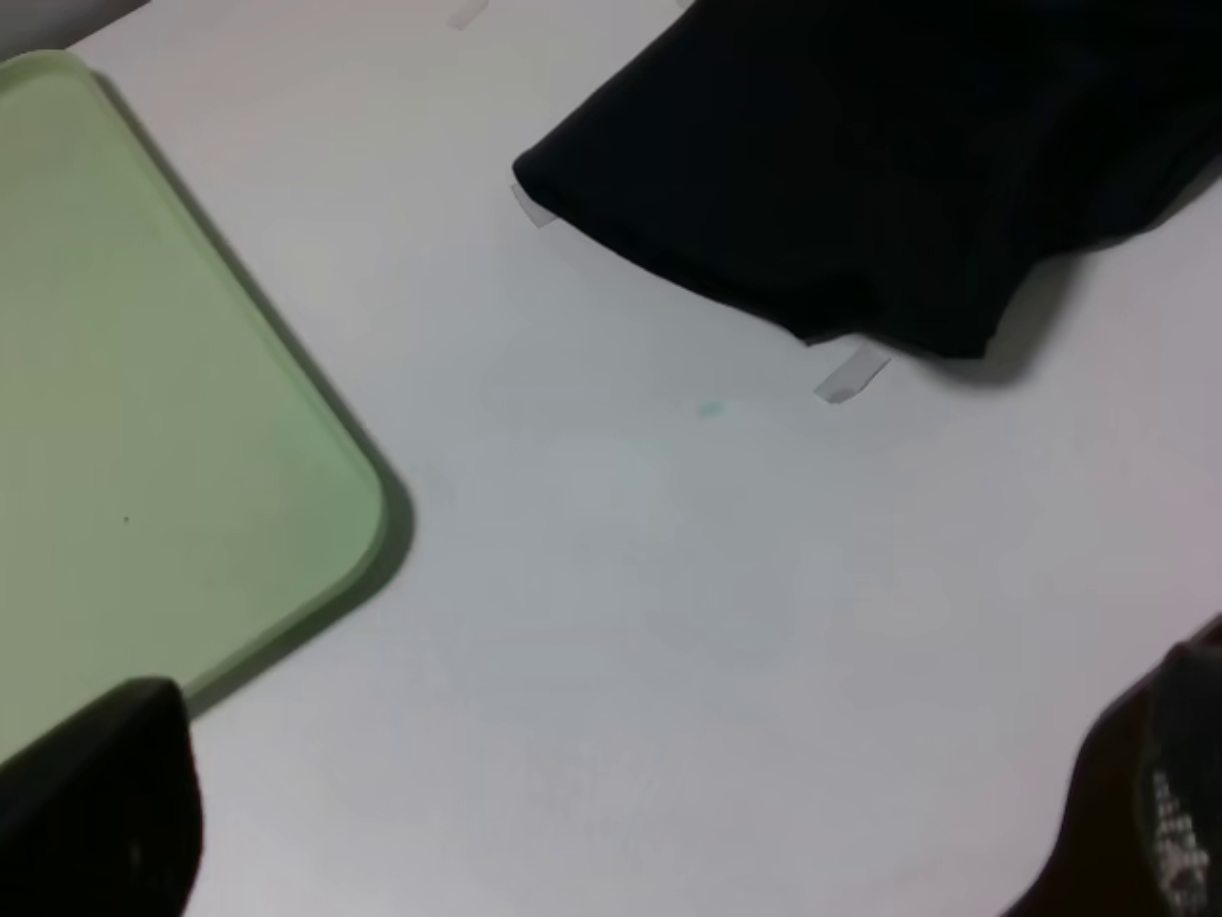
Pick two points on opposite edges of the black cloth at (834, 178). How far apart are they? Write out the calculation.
Physical span ≈ 25.8 cm
Opposite edges: (518, 178), (1190, 178)
Apparent span = 1190 − 518 = 672 px
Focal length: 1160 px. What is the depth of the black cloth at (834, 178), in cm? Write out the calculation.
Distance from the camera = focal length × physical span / apparent span = 1160 × 25.8 / 672 = 44.5 cm
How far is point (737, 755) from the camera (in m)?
0.361
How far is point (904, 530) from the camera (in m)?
0.389
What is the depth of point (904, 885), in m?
0.333
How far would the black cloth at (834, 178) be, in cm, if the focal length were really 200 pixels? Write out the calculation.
Distance from the camera = focal length × physical span / apparent span = 200 × 25.8 / 672 = 7.7 cm
